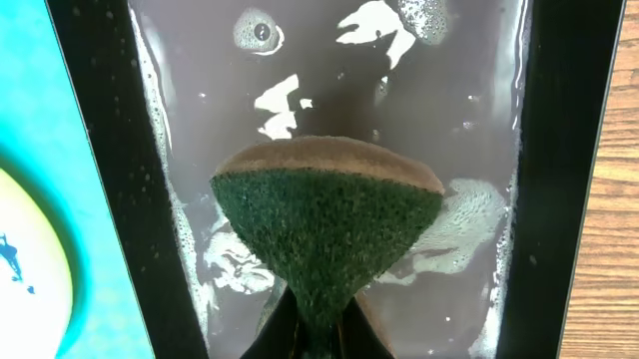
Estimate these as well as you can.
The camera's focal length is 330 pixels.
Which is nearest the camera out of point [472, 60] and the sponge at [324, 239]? The sponge at [324, 239].
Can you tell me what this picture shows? A gripper is pinching a dark green and brown sponge over a wet, soapy surface with black edges, with a wood-grain surface to the right and a turquoise area with a white rounded object to the left.
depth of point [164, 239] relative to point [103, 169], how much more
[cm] 3 cm.
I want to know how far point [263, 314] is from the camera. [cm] 19 cm.
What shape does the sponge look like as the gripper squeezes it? A fan shape
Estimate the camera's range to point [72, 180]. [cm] 17 cm.
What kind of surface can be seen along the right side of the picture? A wood-grain surface
